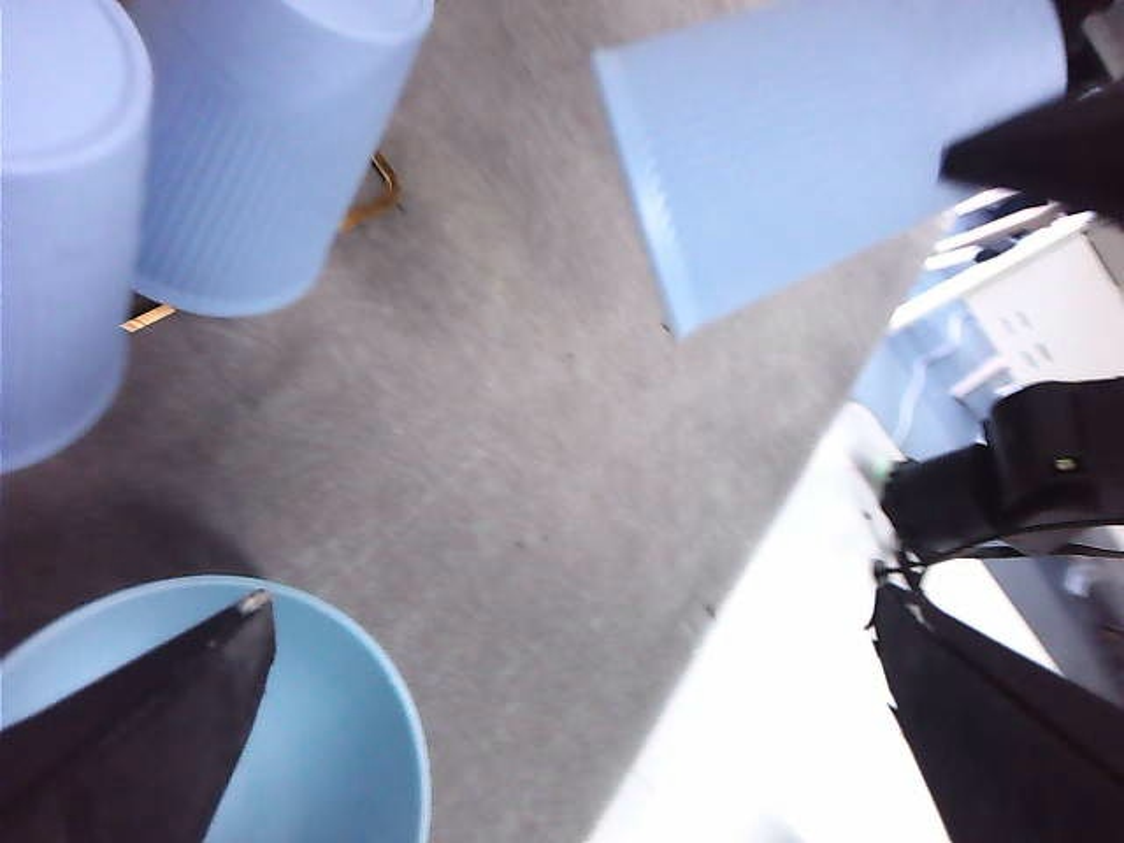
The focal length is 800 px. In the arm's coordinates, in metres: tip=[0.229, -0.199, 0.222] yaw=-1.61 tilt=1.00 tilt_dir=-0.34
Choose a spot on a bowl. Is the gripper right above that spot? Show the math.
Bowl: at (332, 738)
Spot straight below the gripper: (351, 786)
Offset right in the image ≈ -0.008 m
Offset up in the image ≈ 0.016 m
Image right, in the arm's axes = (cos(yaw), sin(yaw)) = (cos(-1.61), sin(-1.61)) = (-0.039, -0.999)
Image up, in the arm's axes = (-sin(yaw), cos(yaw)) = (0.999, -0.039)
Move = offset right × image right + offset up × image up = -0.008 × (-0.039, -0.999) + 0.016 × (0.999, -0.039) = (0.016, 0.007) m
Goal = tip + move = (0.229, -0.199) + (0.016, 0.007) = (0.245, -0.192) m
Distance to move = √(0.016² + 0.007²) = 0.017 m
Lined up (within 0.02 m)? 0.017 < 0.02, so yes
